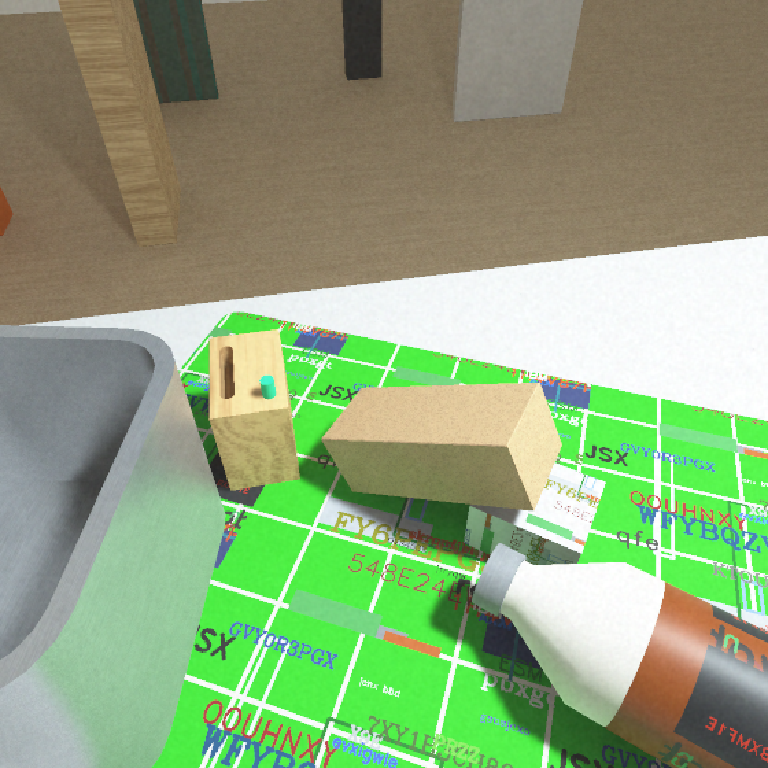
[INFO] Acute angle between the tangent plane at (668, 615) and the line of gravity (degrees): 83
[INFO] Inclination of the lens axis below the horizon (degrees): 45
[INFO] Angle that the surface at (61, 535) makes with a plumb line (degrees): 90
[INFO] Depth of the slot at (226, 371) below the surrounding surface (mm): 15
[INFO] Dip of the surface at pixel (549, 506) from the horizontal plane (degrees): 0
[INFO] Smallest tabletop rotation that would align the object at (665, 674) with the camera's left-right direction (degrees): 32
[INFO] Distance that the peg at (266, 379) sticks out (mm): 11
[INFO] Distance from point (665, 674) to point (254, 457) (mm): 221
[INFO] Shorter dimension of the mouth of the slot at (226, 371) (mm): 8
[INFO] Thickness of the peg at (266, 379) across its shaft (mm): 7
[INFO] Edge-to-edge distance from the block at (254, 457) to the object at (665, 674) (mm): 124
